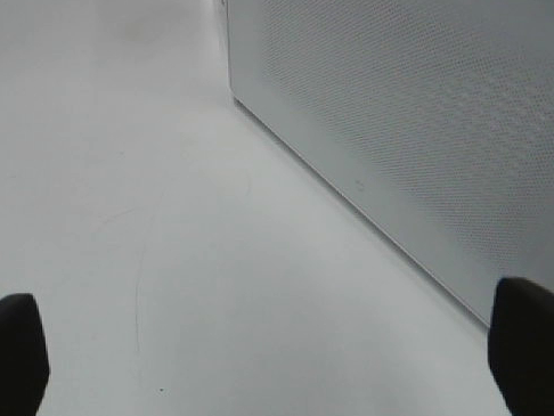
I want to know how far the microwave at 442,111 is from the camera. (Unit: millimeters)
323
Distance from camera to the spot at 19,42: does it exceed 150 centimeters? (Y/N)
N
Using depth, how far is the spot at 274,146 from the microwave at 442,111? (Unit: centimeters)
20.7
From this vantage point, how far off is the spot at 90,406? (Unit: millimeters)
357
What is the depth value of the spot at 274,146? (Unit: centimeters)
50.6
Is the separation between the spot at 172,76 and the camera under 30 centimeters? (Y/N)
N
